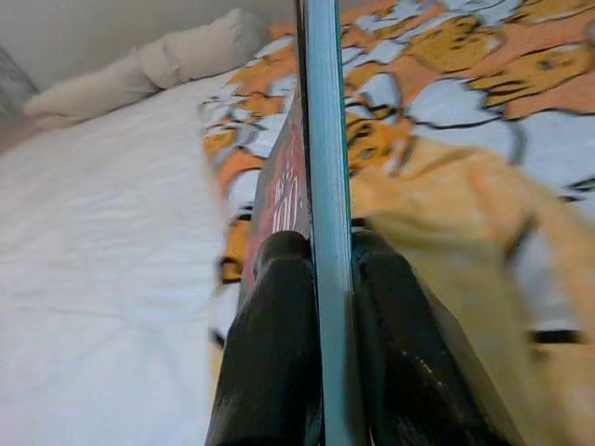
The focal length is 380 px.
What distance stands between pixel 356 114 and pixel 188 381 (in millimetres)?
292

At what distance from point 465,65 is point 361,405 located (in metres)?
0.487

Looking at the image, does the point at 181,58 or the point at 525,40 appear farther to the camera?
the point at 181,58

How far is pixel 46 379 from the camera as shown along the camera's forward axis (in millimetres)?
289

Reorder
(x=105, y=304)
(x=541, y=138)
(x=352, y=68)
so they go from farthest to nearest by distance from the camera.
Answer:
(x=352, y=68) > (x=105, y=304) > (x=541, y=138)

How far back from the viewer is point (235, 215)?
1.020 feet

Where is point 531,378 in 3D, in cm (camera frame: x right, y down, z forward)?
(9.0, 6.2, 14.6)

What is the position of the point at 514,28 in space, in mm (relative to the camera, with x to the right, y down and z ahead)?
(290, -254, 502)

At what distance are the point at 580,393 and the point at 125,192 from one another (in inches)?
21.91

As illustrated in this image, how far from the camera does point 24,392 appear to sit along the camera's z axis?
11.28 inches

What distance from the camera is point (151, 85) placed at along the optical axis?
1.085 metres

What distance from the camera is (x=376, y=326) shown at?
0.204 feet

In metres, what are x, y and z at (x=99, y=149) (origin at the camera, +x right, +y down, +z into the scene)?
(-0.420, -0.147, 0.797)

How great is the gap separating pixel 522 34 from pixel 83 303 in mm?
590

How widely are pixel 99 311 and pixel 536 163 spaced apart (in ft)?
1.232

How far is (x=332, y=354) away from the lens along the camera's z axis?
6.9cm

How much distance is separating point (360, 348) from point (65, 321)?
35.9 cm

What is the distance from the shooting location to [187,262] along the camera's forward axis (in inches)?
13.71

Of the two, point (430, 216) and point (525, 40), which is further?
point (525, 40)

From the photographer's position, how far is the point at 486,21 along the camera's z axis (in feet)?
1.812

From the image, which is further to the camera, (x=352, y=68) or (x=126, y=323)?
(x=352, y=68)

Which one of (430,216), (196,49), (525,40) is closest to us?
(430,216)

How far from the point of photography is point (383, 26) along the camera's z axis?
2.473ft
